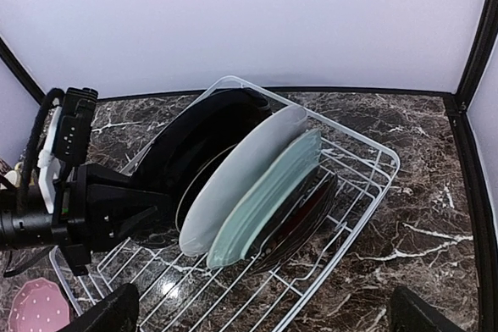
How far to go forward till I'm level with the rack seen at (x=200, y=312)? 17.3 cm
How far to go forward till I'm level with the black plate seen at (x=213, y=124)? 18.7 cm
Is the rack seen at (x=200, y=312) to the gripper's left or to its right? Left
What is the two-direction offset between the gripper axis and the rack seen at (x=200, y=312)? Left 8.9 cm, down 26.5 cm
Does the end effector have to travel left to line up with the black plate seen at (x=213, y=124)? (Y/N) Y
